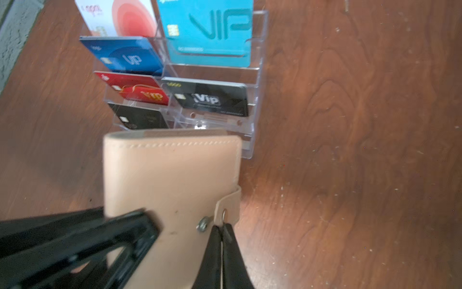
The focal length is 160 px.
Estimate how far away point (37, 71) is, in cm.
35.7
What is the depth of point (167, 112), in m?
0.195
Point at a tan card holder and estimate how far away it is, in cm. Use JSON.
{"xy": [172, 171], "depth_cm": 8.6}
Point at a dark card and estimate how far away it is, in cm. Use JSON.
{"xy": [214, 96], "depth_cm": 17.1}
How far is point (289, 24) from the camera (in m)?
0.225
